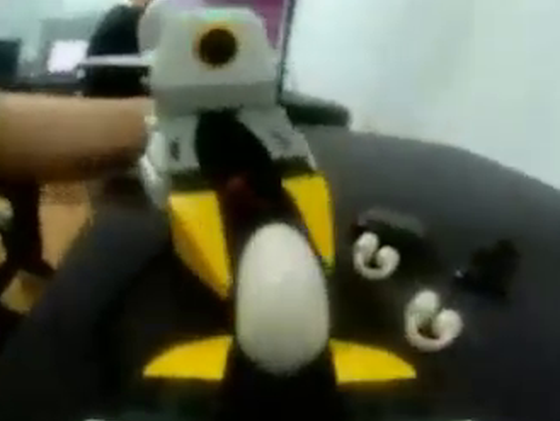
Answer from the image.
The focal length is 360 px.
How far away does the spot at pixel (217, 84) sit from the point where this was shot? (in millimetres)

It's 202 mm away.

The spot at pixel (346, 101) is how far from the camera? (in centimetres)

Its depth is about 148.5 cm.

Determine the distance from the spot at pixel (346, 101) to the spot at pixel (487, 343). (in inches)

Somewhere around 57.2 in.

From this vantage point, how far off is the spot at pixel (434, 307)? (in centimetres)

Roughly 15.2 cm.

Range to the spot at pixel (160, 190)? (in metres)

0.168 m.

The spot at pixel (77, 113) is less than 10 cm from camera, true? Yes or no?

no

